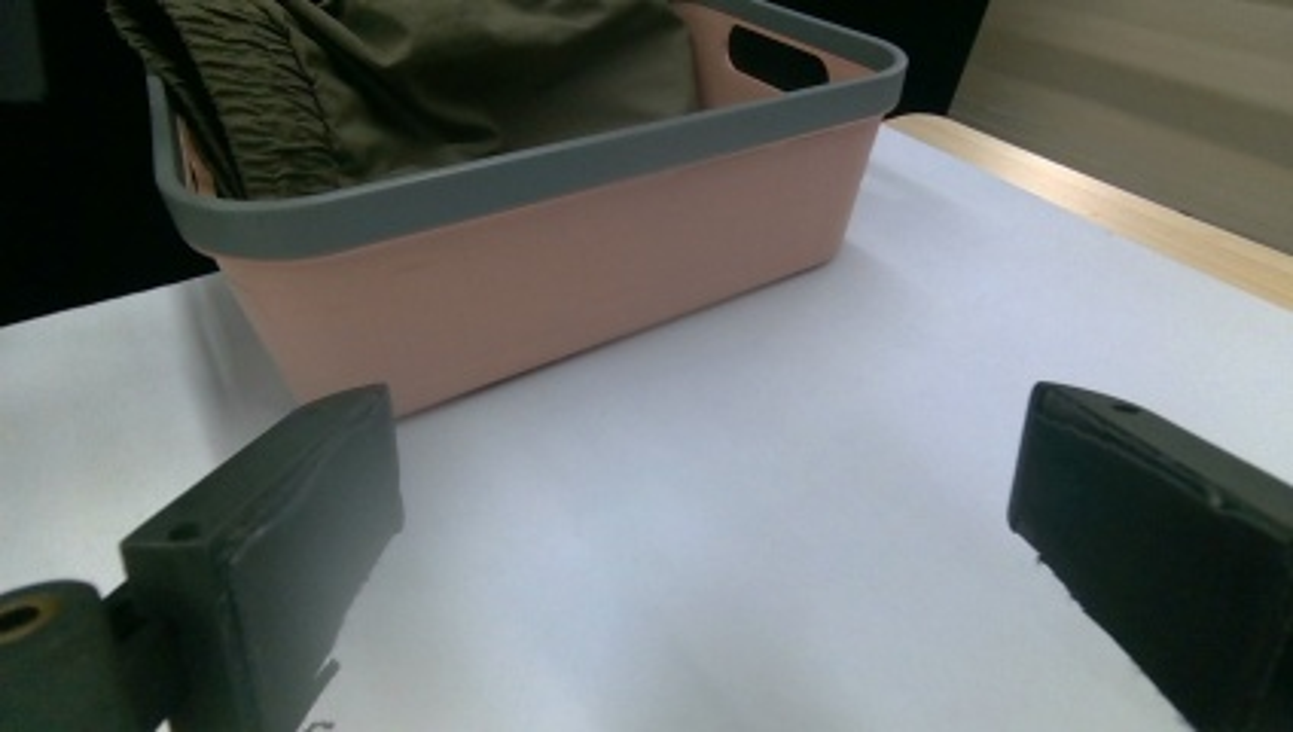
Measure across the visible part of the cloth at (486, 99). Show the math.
Actual size ≈ 23.7 cm
Edge pixels: (172, 99), (693, 99)
Apparent size = 693 − 172 = 521 px
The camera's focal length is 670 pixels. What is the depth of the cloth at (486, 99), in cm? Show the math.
Distance from the camera = focal length × actual size ÷ apparent size = 670 × 23.7 ÷ 521 = 30.5 cm
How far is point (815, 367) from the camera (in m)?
0.258
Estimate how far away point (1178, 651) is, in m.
0.069
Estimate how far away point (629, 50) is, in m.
0.346
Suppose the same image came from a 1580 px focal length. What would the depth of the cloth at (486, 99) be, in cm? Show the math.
Distance from the camera = focal length × actual size ÷ apparent size = 1580 × 23.7 ÷ 521 = 71.9 cm
